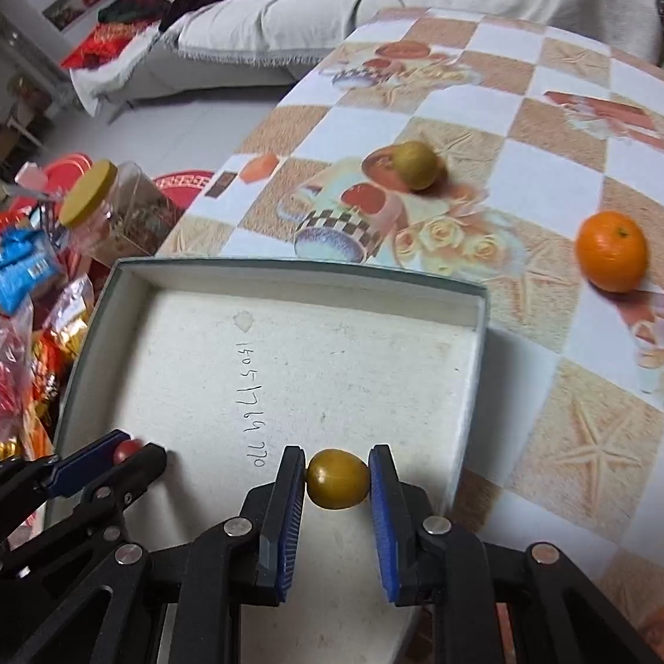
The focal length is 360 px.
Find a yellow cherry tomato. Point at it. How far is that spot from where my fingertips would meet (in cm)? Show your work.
Where the fingertips would meet: pixel (337, 467), depth ≈ 12.9 cm
Yellow cherry tomato: pixel (338, 476), depth ≈ 11.1 cm
Forward = object depth − fingertip depth = 11.1 − 12.9 = -1.8 cm
Right of the fingertips ≈ 0.0 cm
Down from the fingertips ≈ -0.2 cm
Straight-line distance = √(forward² + right² + down²) = √((-1.8)² + 0.0² + (-0.2)²) = 1.8 cm
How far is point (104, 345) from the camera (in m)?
0.197
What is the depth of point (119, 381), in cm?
20.6
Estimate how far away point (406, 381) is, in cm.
15.6
